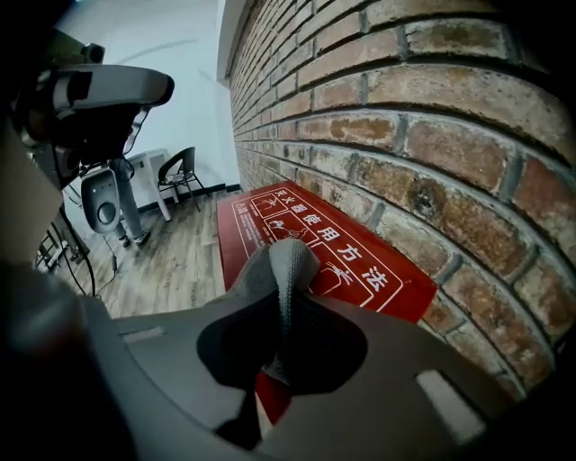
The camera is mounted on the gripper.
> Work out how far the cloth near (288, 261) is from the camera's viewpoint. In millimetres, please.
106 millimeters
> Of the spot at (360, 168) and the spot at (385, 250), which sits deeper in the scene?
the spot at (360, 168)
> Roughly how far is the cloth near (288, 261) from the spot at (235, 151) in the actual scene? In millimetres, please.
1855 millimeters
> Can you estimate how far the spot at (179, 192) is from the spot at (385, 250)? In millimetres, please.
2232 millimeters
